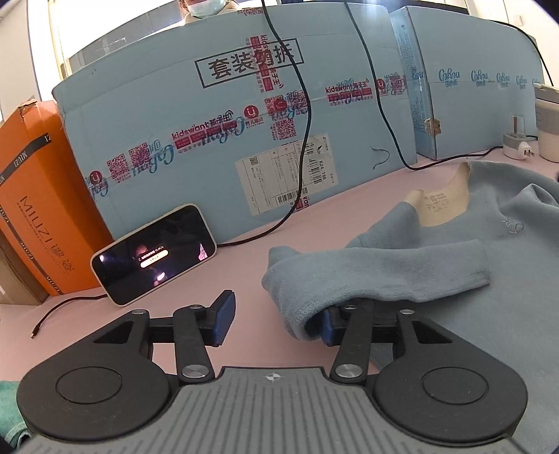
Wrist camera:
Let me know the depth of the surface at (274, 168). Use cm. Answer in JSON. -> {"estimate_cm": 31.7}
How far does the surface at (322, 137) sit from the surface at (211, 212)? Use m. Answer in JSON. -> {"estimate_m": 0.172}
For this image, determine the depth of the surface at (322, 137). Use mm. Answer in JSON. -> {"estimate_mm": 319}
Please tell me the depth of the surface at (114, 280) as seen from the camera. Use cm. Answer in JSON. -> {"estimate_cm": 26.1}
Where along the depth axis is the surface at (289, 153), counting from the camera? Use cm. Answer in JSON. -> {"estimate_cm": 31.5}
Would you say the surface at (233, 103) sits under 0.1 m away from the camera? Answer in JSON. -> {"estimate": false}
